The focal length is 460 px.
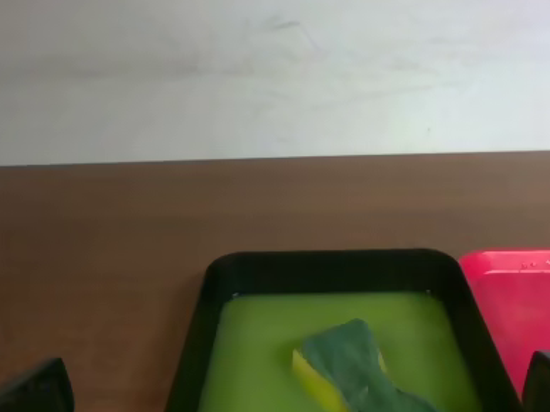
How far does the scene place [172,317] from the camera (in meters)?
0.362

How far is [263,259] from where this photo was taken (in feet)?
1.176

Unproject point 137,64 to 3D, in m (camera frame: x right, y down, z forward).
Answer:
(-0.169, -0.174, 0.583)

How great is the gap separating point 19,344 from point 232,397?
0.568ft

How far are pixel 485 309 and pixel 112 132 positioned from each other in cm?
50.2

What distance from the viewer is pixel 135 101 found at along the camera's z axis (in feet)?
1.981

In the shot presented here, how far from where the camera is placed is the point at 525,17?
523 millimetres

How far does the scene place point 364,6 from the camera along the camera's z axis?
1.743 ft

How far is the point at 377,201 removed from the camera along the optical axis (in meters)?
0.503

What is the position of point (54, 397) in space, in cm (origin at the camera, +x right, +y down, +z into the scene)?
(-4.2, 3.7, 9.0)

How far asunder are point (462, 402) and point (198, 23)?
48.5 cm

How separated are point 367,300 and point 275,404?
0.115m

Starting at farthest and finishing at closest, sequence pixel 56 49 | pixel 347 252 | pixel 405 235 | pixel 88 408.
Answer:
pixel 56 49 → pixel 405 235 → pixel 347 252 → pixel 88 408

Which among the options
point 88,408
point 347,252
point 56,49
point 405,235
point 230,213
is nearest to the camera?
point 88,408

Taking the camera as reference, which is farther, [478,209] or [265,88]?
[265,88]

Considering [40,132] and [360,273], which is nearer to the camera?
[360,273]

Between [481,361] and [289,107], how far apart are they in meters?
0.404

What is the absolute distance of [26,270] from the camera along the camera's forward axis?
17.03 inches

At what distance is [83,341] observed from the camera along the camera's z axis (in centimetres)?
34.5

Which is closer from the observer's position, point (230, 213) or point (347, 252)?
point (347, 252)

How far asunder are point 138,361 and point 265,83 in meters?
0.376

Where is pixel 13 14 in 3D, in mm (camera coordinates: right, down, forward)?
(-309, -227, 567)

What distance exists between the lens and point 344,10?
53.5cm
